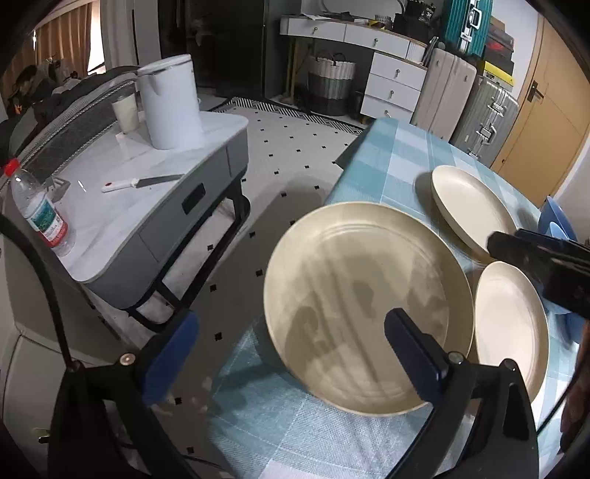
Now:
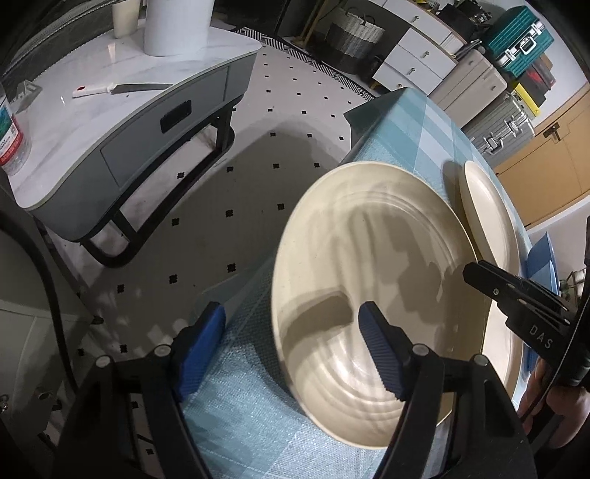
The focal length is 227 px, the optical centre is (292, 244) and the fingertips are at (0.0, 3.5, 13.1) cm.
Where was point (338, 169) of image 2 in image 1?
[305, 217]
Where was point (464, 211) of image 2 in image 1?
[443, 213]
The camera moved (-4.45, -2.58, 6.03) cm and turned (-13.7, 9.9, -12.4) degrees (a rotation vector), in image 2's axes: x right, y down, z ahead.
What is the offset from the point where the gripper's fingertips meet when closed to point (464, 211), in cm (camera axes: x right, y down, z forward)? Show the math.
Match in image 1: (443, 213)
Lens distortion: too large to triangulate
Estimated depth: about 23.3 cm
Right of the camera: about 22.5 cm
Down from the camera: about -4.3 cm
Offset = (right, down, depth) - fingertips = (22.5, -4.3, 23.3) - (0.0, 3.5, 13.1) = (22.5, -7.8, 10.2) cm
If I closed now, would that point be between the fingertips? no
